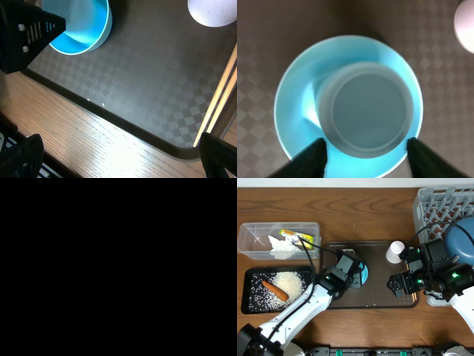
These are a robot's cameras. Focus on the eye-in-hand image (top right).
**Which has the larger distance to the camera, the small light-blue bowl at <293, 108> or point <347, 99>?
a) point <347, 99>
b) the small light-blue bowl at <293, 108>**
b

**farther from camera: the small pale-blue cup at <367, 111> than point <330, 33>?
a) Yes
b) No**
b

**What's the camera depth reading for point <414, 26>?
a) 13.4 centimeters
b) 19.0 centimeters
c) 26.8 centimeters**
b

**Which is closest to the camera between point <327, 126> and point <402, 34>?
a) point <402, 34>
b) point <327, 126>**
b

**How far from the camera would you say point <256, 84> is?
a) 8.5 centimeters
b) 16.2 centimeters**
b

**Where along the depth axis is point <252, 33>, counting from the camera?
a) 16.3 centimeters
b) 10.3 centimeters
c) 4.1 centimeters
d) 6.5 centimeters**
a

